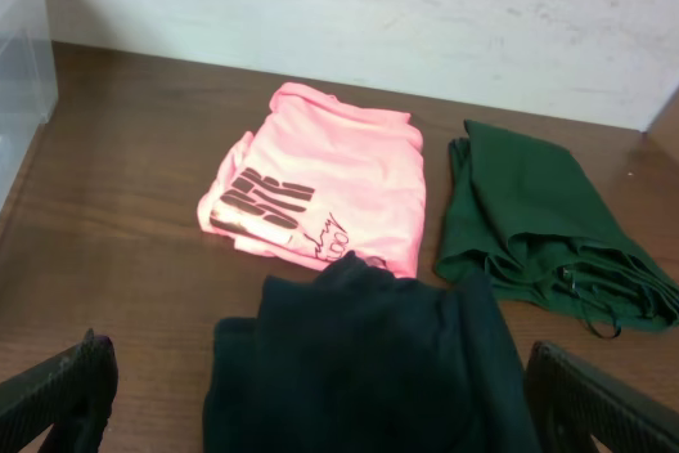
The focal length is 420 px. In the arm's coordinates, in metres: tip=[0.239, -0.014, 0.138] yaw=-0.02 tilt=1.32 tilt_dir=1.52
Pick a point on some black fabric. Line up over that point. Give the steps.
Black fabric: pixel (369, 367)
Where the gripper would land: below the picture
Gap right in the picture ~ 0.044 m
Gap up in the picture ~ 0.083 m
Picture right, in the arm's axes = (cos(yaw), sin(yaw)) = (cos(-0.02), sin(-0.02)) = (1.000, -0.020)
Picture up, in the arm's axes = (-sin(yaw), cos(yaw)) = (0.020, 1.000)
Move = gap right * picture right + gap up * picture up = 0.044 * (1.000, -0.020) + 0.083 * (0.020, 1.000) = (0.046, 0.082) m
Target = tip + move = (0.239, -0.014) + (0.046, 0.082) = (0.285, 0.068) m
Length of the move = sqrt(0.046**2 + 0.082**2) = 0.094 m
Lined up before the move (within 0.02 m)? 0.094 >= 0.02, so no
